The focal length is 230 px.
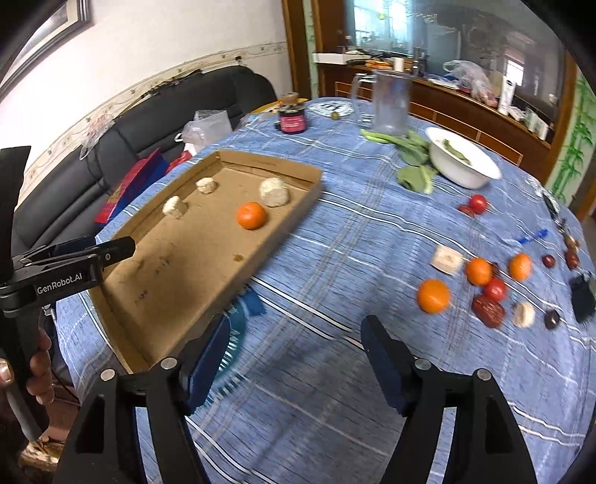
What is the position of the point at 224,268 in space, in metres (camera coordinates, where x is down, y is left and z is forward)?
(0.013, 0.076, 0.240)

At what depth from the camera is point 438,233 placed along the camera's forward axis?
0.24 m

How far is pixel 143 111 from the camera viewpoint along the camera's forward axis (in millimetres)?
771

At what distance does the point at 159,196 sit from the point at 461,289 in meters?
0.42

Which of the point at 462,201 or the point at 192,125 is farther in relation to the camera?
the point at 192,125

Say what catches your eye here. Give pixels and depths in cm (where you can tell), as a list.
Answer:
- clear jug [391,104]
- white bowl [462,164]: 25.3 cm
- tray [179,283]: 23.3 cm
- lone tomato [478,204]: 25.0 cm
- dark jar [292,119]: 41.0 cm

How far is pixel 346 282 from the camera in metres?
0.22

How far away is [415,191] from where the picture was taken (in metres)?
0.28

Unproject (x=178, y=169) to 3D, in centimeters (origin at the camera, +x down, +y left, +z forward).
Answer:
(-17.2, 22.9, 38.6)

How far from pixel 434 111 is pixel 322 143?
2.212ft

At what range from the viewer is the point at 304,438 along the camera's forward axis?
13.7 centimetres

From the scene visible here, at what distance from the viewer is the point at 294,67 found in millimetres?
1092

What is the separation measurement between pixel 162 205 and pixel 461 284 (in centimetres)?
41.5

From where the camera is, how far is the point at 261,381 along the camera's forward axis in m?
0.17

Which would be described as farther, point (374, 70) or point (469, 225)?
point (374, 70)

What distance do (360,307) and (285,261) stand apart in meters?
0.09

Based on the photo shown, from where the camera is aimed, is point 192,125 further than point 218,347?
Yes

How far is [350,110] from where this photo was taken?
499 mm
